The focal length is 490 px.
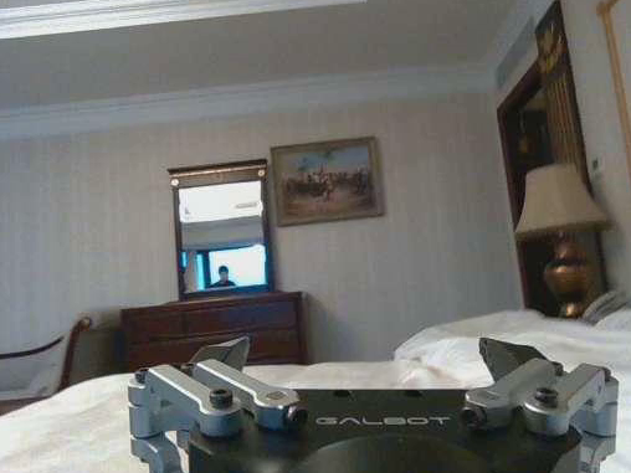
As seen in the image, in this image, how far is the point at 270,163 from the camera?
367.3cm

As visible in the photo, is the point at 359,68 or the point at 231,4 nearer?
the point at 231,4

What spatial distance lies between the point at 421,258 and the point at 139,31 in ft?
7.735

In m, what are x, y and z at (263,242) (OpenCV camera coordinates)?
(-0.370, 0.045, 3.577)

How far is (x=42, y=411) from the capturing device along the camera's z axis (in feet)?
3.716

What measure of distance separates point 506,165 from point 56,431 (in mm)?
3322

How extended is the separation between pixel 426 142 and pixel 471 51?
0.718m

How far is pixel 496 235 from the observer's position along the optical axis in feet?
11.500

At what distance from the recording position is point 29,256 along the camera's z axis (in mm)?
3698

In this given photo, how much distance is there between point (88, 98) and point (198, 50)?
1094 mm

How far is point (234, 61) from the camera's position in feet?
10.997

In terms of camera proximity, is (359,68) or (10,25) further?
(359,68)

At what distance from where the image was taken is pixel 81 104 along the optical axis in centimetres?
378.9

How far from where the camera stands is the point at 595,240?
91.93 inches

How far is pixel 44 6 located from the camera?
2.787 m

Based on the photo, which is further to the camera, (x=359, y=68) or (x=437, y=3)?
(x=359, y=68)

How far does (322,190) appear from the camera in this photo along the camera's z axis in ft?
11.894

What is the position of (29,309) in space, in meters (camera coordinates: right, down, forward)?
(-2.086, 0.536, 3.646)

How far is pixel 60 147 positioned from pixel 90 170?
0.306 m

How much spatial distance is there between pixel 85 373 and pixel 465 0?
3.195 meters

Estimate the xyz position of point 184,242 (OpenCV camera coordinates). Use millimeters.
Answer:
(-950, 45, 3603)
